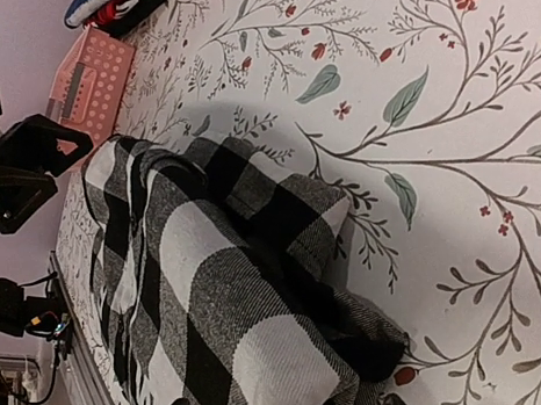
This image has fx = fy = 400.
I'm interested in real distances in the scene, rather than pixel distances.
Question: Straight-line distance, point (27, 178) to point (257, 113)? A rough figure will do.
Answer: 19 cm

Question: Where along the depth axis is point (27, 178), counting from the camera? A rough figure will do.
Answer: 28 cm

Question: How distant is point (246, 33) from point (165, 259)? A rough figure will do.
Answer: 20 cm

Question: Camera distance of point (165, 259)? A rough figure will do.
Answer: 17 cm

